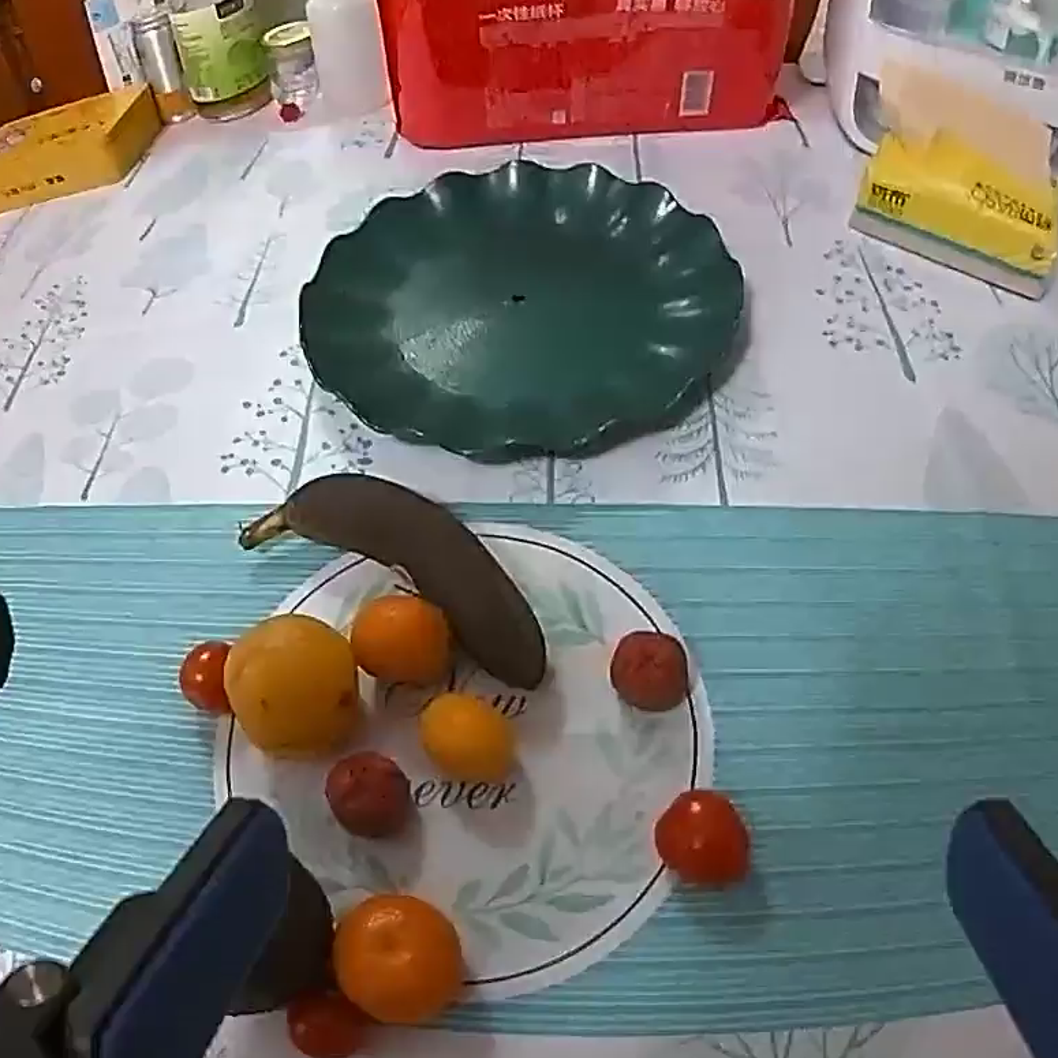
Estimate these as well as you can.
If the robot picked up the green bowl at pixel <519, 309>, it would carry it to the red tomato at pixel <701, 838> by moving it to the right in the frame.
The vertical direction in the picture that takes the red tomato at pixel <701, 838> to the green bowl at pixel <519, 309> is up.
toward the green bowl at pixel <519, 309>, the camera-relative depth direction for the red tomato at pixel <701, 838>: farther
